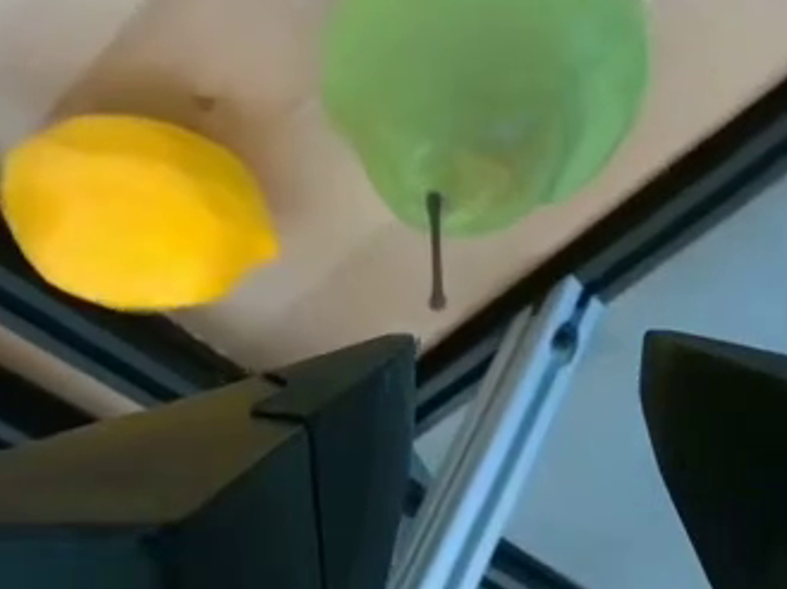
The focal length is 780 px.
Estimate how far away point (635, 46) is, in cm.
17.4
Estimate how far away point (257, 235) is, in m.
0.20
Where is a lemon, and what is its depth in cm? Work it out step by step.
Position in the image: (130, 197)
Edges: (3, 213), (266, 213)
Apparent span = 266 - 3 = 263 px
Real span ≈ 6.4 cm
Depth = focal length × real span / apparent span = 780 × 6.4 / 263 = 19.0 cm
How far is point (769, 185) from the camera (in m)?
0.25
